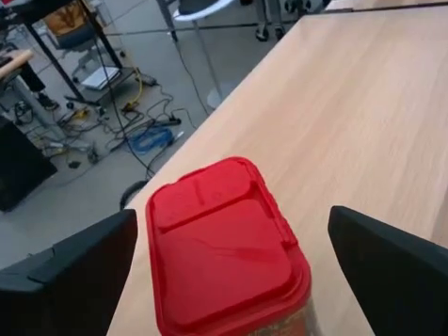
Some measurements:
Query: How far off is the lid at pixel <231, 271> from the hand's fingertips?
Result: Looks like 22 mm.
